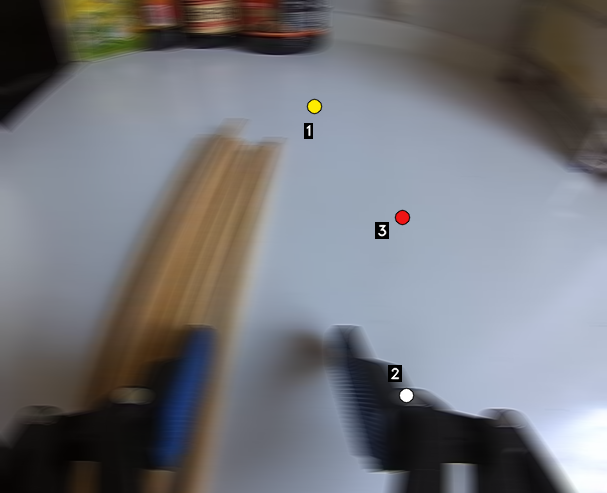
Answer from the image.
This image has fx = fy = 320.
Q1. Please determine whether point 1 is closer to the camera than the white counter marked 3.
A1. nope

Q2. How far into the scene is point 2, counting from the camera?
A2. 7.7 cm

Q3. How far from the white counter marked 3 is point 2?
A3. 11.8 cm

